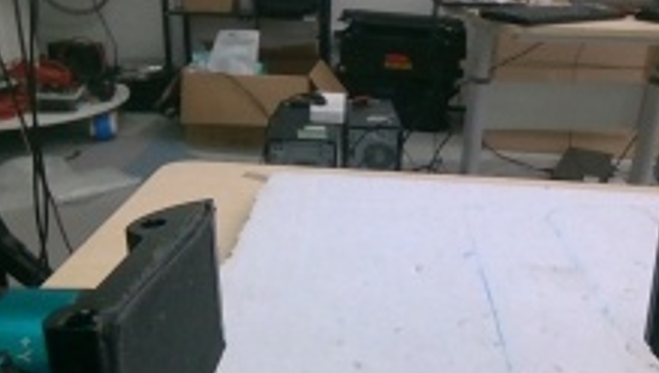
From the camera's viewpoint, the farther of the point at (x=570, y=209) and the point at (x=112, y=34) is the point at (x=112, y=34).
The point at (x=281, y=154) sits 156 centimetres from the camera.
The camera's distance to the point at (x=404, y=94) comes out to 285 centimetres.
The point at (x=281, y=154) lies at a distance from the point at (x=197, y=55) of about 134 centimetres.
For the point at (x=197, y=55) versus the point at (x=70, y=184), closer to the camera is the point at (x=70, y=184).
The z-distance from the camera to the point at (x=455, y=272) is 33 centimetres.
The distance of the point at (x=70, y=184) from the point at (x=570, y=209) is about 204 centimetres.
